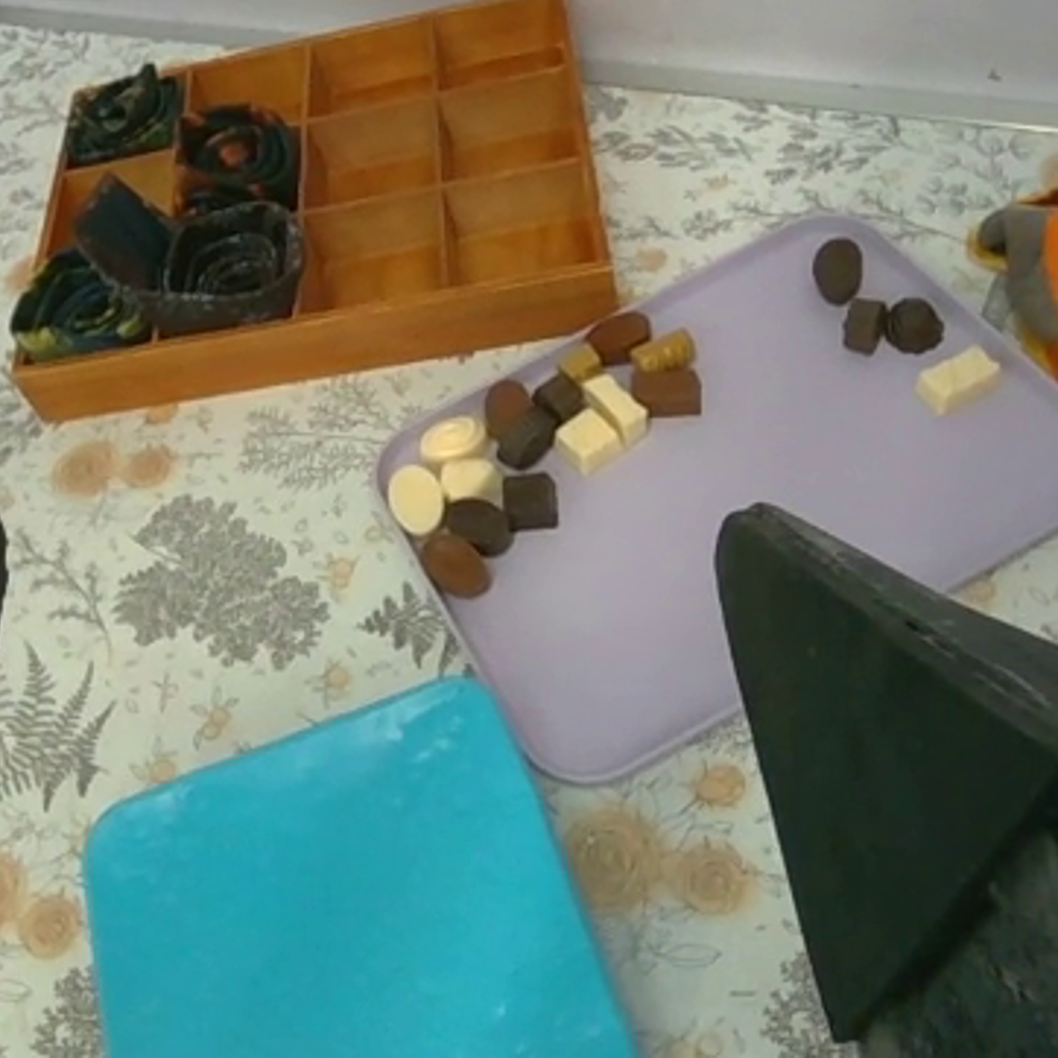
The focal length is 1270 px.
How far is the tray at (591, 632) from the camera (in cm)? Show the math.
True size ≈ 30.5 cm
Edges: (462, 637), (998, 332)
Size in pixels = √((998 - 462)² + (637 - 332)²) = 617 px
Distance = focal length · true size / size in pixels = 1270 · 30.5 / 617 = 62.8 cm
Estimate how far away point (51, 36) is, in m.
1.031
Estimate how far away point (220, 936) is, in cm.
48.4
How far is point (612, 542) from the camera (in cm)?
61.4
